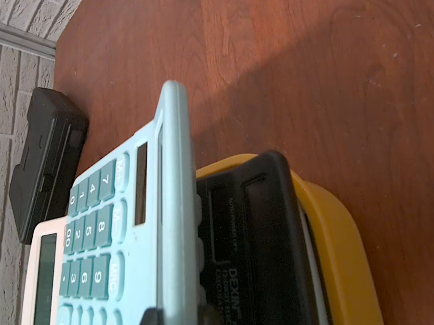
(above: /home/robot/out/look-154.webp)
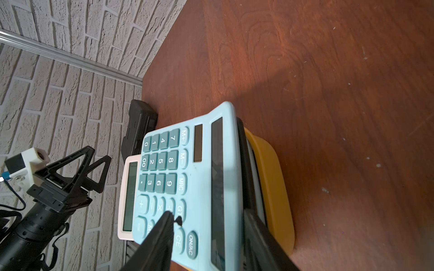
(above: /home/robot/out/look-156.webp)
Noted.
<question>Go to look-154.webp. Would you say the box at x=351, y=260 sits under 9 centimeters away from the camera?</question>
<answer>No</answer>
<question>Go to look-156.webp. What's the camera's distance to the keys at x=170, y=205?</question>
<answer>13 centimeters from the camera.</answer>
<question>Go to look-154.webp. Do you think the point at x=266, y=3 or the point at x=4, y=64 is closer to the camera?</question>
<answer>The point at x=266, y=3 is nearer.</answer>
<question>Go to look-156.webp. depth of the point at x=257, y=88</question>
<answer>Maybe 23 centimeters.</answer>
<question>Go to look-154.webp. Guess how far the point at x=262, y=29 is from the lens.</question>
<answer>The point at x=262, y=29 sits about 28 centimeters away.</answer>
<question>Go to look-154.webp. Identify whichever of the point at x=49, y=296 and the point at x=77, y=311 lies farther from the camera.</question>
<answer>The point at x=49, y=296 is deeper.</answer>
